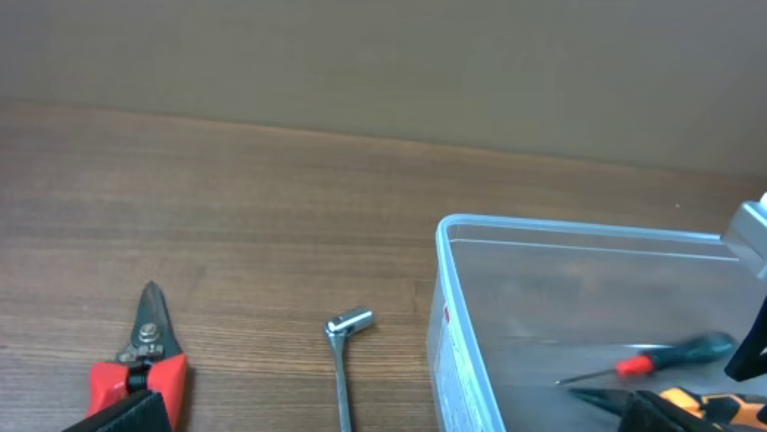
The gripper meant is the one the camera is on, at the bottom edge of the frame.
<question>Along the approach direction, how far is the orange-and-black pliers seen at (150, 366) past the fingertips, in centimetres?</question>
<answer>14.4 cm along the approach axis.</answer>
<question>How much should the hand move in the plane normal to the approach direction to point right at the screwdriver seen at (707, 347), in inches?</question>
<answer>Move 9.3 in to the right and 6.2 in down.</answer>
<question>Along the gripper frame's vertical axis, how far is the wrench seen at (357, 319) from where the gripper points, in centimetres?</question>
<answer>The up/down offset of the wrench seen at (357, 319) from the tool axis, in gripper coordinates, is 11.7 cm down.</answer>
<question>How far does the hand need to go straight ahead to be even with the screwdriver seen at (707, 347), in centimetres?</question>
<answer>About 22.2 cm.</answer>
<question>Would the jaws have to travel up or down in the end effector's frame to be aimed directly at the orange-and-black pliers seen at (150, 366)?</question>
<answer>You'd move down.</answer>
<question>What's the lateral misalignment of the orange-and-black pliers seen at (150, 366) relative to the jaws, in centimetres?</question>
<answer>14.2 cm to the left.</answer>
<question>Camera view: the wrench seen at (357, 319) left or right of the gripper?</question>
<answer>The wrench seen at (357, 319)? left.</answer>
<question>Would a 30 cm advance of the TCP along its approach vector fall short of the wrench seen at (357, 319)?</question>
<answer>No</answer>
